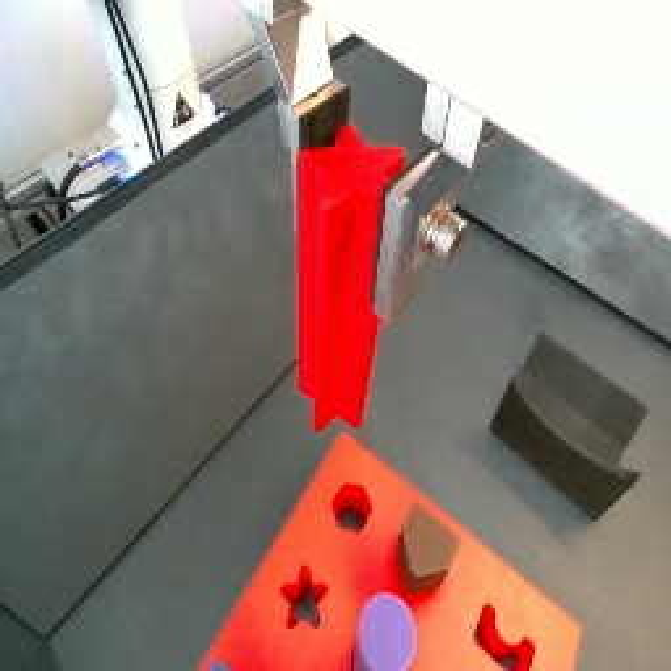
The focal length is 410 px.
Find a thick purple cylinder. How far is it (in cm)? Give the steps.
Location: (389, 638)
Opposite edges: (360, 631), (415, 631)
Size in pixels = 415 - 360 = 55 px
Physical size ≈ 3.1 cm
Depth = focal length × physical size / size in pixels = 410 × 3.1 / 55 = 23.1 cm
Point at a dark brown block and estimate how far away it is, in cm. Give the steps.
Location: (428, 549)
Opposite edges: (399, 543), (450, 563)
Size in pixels = √((450 - 399)² + (563 - 543)²) = 55 px
Physical size ≈ 3.7 cm
Depth = focal length × physical size / size in pixels = 410 × 3.7 / 55 = 27.6 cm
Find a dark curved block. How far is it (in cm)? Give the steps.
Location: (580, 460)
Opposite edges: (537, 467), (609, 384)
Size in pixels = √((609 - 537)² + (467 - 384)²) = 110 px
Physical size ≈ 11.1 cm
Depth = focal length × physical size / size in pixels = 410 × 11.1 / 110 = 41.4 cm
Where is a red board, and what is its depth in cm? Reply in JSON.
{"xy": [263, 635], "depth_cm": 31.9}
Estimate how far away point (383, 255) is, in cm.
12.1
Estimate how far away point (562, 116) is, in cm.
6.5
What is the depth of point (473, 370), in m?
0.49
